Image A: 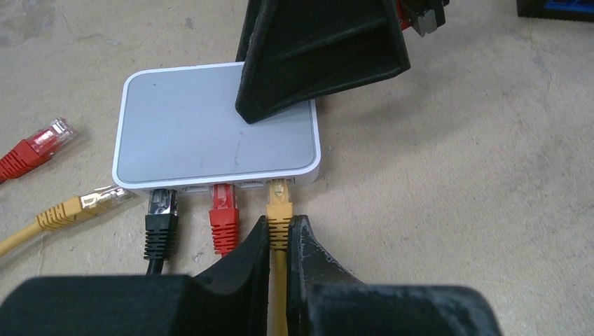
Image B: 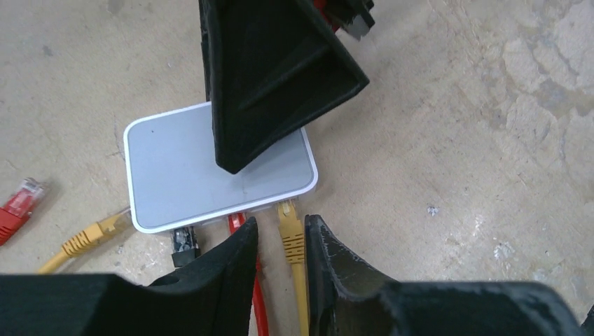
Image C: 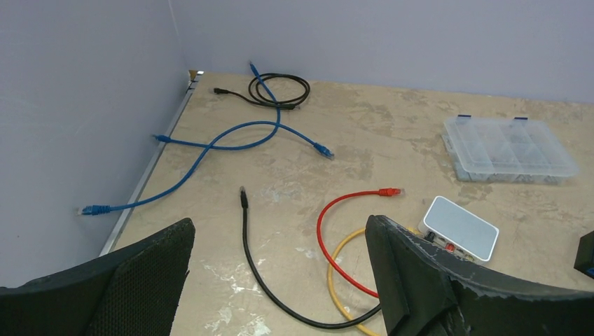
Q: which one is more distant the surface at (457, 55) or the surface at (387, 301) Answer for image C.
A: surface at (457, 55)
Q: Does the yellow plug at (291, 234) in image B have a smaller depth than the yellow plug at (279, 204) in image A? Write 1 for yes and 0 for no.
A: 0
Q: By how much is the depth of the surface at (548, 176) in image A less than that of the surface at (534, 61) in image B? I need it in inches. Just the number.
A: 2.0
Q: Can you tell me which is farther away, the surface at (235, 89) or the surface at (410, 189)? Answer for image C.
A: surface at (235, 89)
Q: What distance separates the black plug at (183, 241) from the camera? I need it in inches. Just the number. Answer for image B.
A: 6.5
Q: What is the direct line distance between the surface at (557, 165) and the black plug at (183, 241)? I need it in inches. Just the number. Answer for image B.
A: 9.3
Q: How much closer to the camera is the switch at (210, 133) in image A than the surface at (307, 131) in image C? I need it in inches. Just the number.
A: 18.1
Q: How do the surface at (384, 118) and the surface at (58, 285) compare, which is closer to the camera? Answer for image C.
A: surface at (58, 285)
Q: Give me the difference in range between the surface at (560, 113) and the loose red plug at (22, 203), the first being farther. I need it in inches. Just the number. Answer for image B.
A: 1.0
